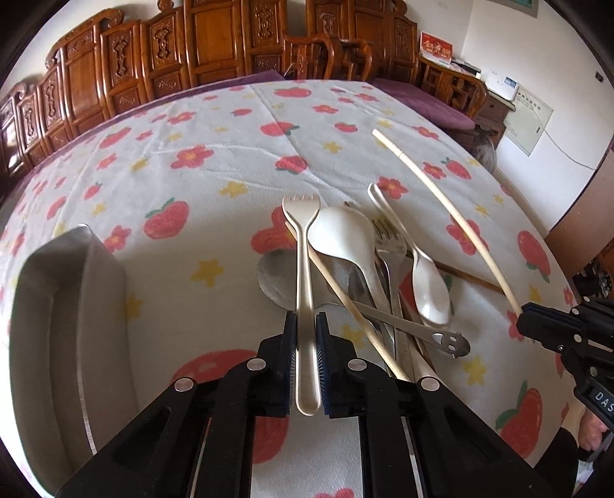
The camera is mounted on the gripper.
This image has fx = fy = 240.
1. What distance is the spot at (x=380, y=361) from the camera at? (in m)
Close to 0.139 m.
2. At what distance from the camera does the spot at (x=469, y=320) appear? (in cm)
Its depth is about 15.6 cm.
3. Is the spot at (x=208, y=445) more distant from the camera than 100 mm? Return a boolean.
False
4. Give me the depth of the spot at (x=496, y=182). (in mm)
I'd estimate 286 mm.
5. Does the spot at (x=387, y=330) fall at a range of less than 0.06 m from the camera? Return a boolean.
False
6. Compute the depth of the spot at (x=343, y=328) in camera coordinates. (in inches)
It's roughly 5.9 in from the lens.
